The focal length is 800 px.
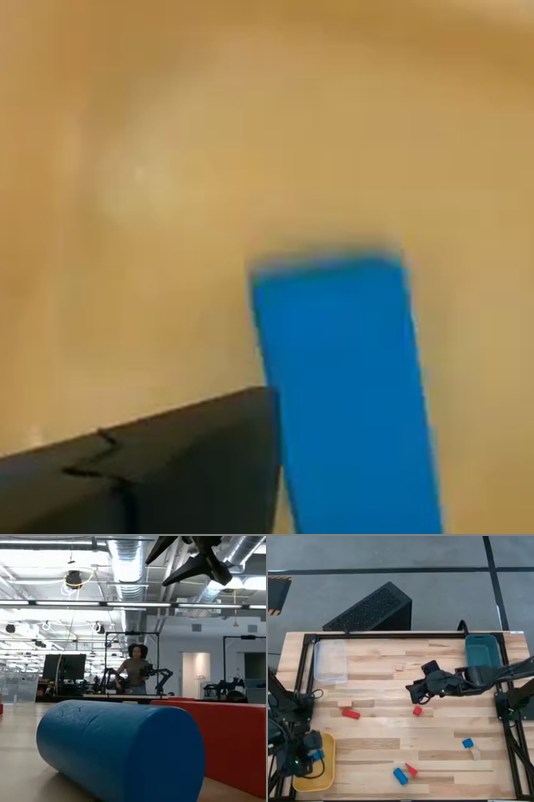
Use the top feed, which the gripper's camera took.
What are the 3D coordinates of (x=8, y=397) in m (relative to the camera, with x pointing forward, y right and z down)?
(0.185, -0.057, 0.029)

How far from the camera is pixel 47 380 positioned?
185 mm

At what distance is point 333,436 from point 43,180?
0.083 metres

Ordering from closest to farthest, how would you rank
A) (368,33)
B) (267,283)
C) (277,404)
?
(277,404), (267,283), (368,33)

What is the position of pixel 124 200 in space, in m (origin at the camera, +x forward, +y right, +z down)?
(0.181, -0.031, -0.014)

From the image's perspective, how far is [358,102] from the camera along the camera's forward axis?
18.2 centimetres

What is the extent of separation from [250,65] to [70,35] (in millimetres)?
38

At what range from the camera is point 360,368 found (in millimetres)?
161

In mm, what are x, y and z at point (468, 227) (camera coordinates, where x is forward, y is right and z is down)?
(188, 49, -9)

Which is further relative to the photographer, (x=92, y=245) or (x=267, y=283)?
(x=92, y=245)

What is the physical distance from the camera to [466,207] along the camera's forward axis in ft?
0.615

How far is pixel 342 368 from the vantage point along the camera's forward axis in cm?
16.1

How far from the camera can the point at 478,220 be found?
18.8 cm

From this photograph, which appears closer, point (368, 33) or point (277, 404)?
point (277, 404)

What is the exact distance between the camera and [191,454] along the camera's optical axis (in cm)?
8.1

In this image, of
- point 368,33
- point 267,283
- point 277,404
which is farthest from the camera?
point 368,33

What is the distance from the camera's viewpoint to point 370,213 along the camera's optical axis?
18.6 centimetres

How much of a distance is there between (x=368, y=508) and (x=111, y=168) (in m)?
0.091

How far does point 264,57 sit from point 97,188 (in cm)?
4.7

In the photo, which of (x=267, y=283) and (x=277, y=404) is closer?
(x=277, y=404)

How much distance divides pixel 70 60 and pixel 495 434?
132 millimetres

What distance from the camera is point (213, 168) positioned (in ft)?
0.596
